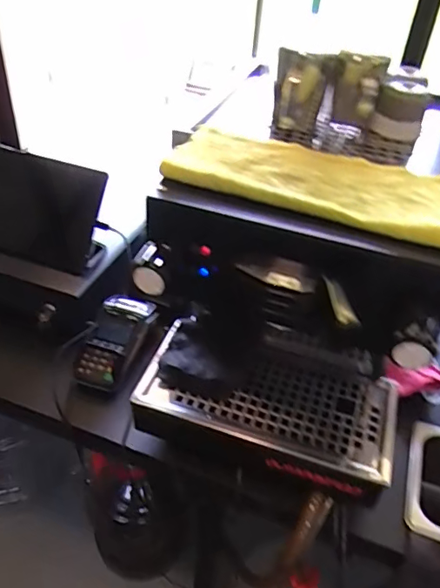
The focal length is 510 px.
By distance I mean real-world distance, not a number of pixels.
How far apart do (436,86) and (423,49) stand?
0.220 ft

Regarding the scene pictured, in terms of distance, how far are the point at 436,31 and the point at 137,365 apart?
0.709m

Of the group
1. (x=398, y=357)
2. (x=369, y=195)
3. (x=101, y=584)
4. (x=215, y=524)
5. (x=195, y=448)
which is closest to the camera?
(x=398, y=357)

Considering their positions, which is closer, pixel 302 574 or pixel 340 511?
pixel 340 511

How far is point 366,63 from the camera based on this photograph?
645mm

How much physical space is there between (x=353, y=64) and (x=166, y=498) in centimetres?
102.9

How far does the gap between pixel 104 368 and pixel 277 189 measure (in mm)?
414

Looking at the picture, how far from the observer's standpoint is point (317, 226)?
46.5 cm

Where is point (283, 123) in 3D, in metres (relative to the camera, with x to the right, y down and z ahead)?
(0.077, -0.206, 0.627)

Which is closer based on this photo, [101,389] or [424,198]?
[424,198]

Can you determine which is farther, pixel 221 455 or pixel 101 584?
pixel 101 584

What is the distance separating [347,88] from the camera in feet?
2.241

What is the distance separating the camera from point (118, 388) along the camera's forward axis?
29.97 inches

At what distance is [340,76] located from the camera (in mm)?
652

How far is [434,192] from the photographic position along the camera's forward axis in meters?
0.533

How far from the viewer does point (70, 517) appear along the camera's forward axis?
5.083 ft

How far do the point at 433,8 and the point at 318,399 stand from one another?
631 millimetres

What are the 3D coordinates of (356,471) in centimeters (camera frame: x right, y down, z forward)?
(16.1, 20.9, 59.8)

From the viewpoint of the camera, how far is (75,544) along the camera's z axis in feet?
4.996

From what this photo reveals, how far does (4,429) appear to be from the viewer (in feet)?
4.264

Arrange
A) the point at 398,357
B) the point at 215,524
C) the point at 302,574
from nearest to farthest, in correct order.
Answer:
the point at 398,357
the point at 215,524
the point at 302,574

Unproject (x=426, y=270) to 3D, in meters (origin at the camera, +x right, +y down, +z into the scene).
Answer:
(0.182, -0.020, 0.452)

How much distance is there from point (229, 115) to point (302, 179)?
571 mm
